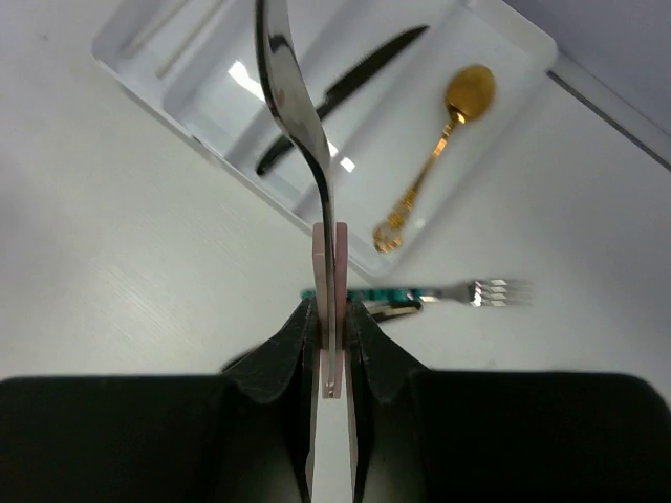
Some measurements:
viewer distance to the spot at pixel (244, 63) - 16.1 inches
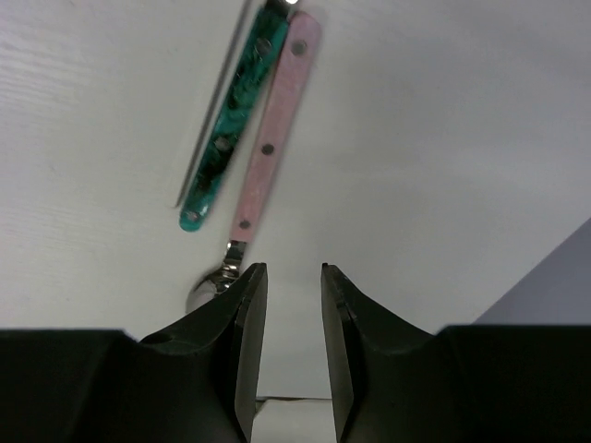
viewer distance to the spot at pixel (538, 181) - 8.5 inches
